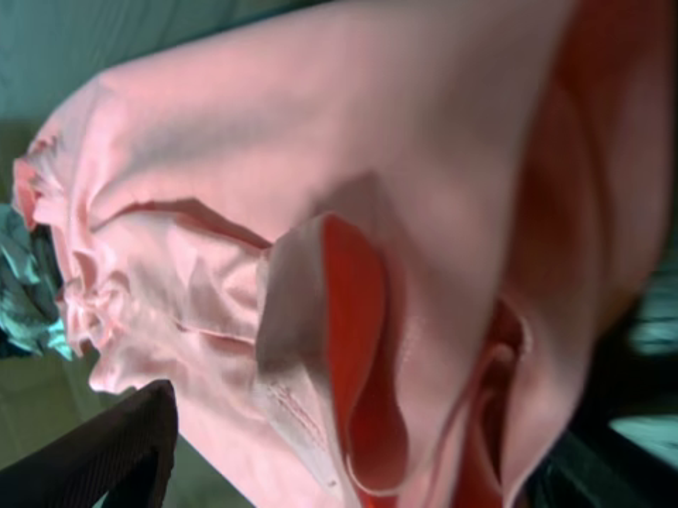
Point (346,191) or point (69,43): which one is nearer the camera? Reply in plain English.
Answer: It's point (346,191).
Give the depth of point (79,486) relative to the camera. Reply in plain English.
Answer: Roughly 6.4 centimeters from the viewpoint.
Which lies at the greater depth: point (215,153) or point (156,110)? Reply in plain English.
Answer: Point (156,110) lies farther out.
distance camera point (188,45)
Reply in plain English.
Answer: That's 16.6 centimeters.
Where along the depth axis is point (414,37), counting from the camera? Reply in plain English.
Answer: It's 8.8 centimeters away.
Next, the distance between point (188,45) and point (215,153). Reply in plain English.
Answer: It's about 4.2 centimeters.
how far away is point (346,191) from point (69,43)
Reply in plain English.
Answer: Just about 28.0 centimeters.
